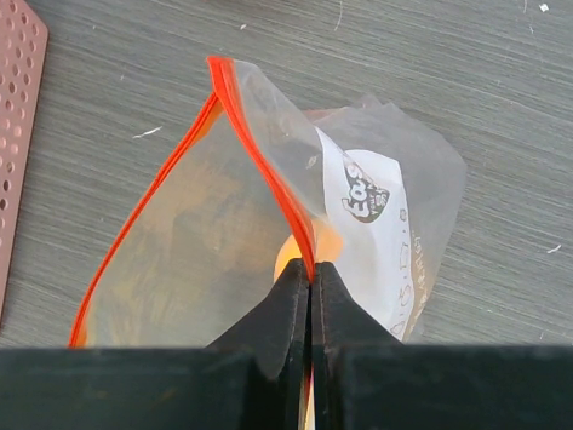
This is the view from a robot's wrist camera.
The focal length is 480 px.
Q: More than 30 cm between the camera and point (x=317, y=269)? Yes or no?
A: No
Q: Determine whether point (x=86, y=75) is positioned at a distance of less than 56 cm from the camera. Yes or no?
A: Yes
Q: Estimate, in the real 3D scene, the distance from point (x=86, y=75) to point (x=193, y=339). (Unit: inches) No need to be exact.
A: 10 in
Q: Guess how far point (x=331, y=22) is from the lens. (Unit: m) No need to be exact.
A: 0.41 m
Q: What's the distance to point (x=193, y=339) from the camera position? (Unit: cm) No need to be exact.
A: 37 cm
